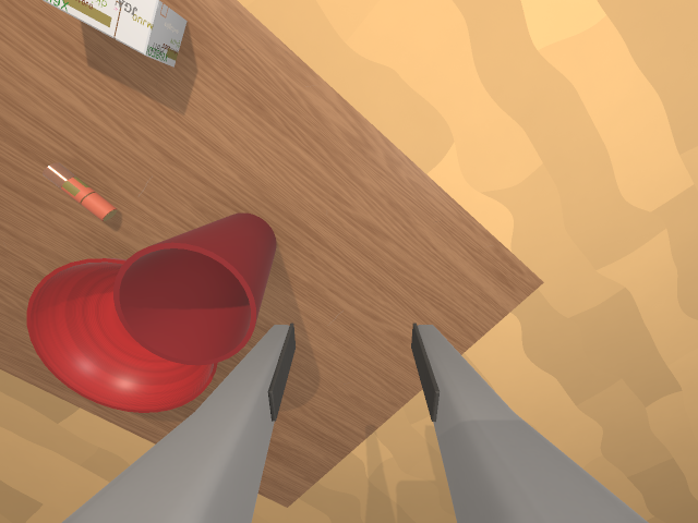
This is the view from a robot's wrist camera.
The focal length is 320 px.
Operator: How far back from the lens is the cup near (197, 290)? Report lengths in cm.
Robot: 23 cm
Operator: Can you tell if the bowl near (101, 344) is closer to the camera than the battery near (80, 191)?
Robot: no
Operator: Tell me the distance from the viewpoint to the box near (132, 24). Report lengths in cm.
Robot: 19 cm
